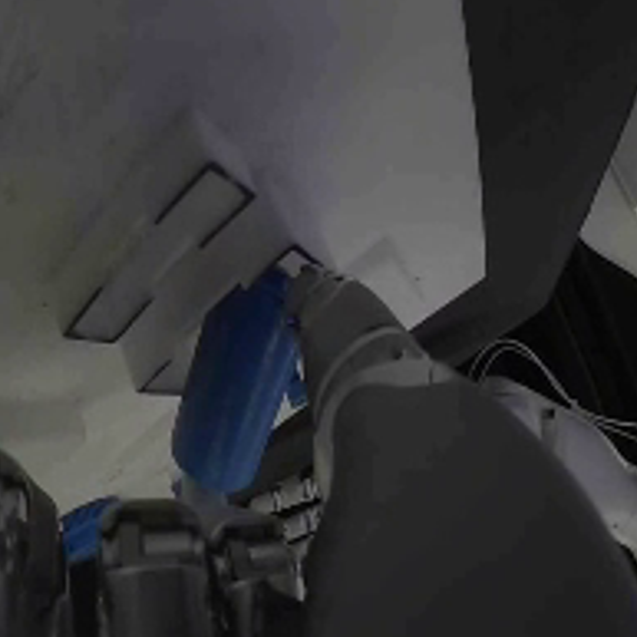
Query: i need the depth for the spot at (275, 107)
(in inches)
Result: Around 4.2 in.
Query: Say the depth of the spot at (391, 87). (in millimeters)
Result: Its depth is about 122 mm.
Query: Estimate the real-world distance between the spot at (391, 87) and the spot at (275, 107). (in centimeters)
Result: Roughly 3.5 cm in a straight line.
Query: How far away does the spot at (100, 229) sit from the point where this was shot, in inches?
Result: Somewhere near 4.0 in.
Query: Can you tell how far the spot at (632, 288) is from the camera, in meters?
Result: The depth is 1.258 m.
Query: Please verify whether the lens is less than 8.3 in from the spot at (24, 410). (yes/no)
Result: yes
